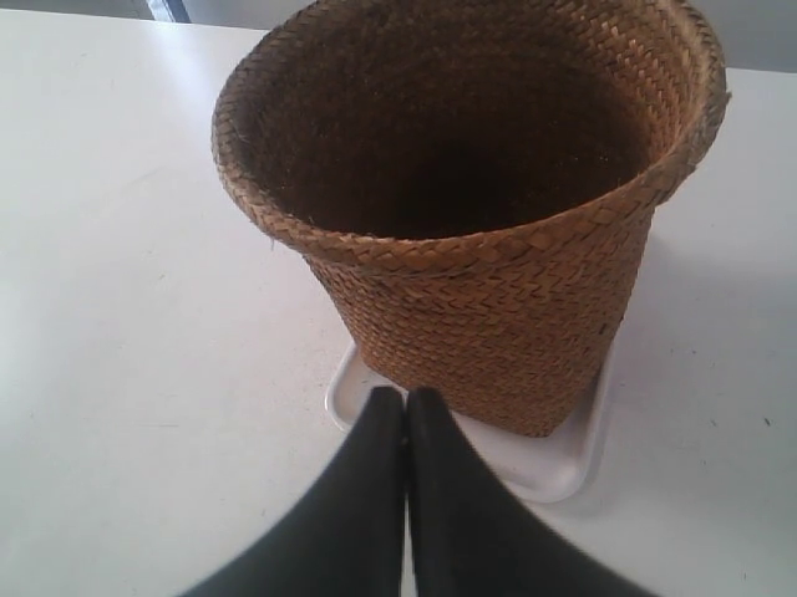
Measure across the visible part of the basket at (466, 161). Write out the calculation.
True size ≈ 24.7 cm
Edges: (254, 49), (644, 244)
Apparent size = √((644 − 254)² + (244 − 49)²) = 436 px
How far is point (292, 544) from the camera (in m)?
0.07
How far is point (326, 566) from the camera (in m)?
0.06
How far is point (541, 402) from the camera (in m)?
0.38
